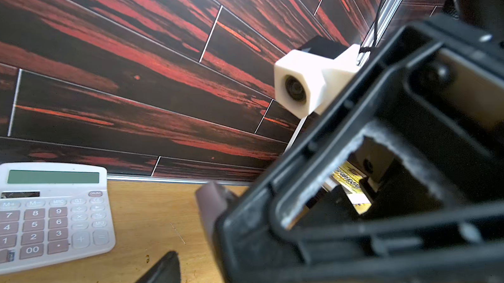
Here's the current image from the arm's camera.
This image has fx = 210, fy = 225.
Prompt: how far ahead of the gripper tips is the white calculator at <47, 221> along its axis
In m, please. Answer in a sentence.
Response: In the gripper's forward direction, the gap from the tips to the white calculator at <47, 221> measures 0.140 m.

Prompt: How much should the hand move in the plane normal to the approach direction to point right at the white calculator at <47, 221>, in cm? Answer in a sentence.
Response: The alignment correction needed for the white calculator at <47, 221> in the end effector's frame is 29.1 cm to the left and 12.4 cm down.

